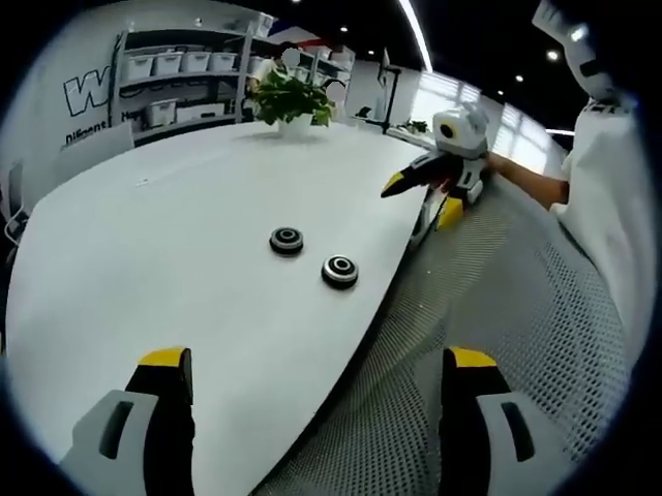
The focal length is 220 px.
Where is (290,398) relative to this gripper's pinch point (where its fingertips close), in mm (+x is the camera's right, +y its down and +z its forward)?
(-32, 60, 30)

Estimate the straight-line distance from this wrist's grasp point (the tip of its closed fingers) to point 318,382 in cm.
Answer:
7.0

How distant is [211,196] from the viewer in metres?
0.367

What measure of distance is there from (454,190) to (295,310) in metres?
0.249

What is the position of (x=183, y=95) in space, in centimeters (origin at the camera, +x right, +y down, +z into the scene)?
(-171.6, -188.5, 169.9)

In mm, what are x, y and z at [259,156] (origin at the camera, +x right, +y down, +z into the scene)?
(-202, -288, 597)

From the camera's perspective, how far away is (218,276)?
0.230 metres

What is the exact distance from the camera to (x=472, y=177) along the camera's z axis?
0.773 ft

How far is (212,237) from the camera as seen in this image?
28.1cm

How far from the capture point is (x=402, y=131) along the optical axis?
3330 millimetres

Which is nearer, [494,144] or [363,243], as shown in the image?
[363,243]

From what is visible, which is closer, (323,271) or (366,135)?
(323,271)

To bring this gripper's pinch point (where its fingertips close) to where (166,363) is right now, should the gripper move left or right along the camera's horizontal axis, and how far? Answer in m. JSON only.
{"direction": "left", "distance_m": 0.079}

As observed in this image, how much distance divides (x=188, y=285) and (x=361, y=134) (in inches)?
58.08

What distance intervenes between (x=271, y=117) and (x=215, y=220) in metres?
0.692

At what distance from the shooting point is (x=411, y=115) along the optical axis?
4479 millimetres

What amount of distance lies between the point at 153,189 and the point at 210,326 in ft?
1.313

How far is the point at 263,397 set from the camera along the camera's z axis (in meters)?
0.142

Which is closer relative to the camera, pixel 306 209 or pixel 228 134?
pixel 306 209

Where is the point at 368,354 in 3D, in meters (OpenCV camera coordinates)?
(0.044, 0.106, 0.205)

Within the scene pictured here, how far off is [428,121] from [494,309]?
231.99 inches

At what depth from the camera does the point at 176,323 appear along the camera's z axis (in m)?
0.171

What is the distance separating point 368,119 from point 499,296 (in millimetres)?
2158

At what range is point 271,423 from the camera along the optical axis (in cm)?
12.6

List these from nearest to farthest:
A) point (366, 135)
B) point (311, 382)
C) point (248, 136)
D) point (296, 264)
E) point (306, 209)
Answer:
point (311, 382)
point (296, 264)
point (306, 209)
point (248, 136)
point (366, 135)

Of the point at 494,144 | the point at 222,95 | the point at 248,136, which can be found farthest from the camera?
the point at 494,144

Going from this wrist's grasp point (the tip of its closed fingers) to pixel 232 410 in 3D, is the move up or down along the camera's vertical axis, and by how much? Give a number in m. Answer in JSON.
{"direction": "down", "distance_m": 0.066}
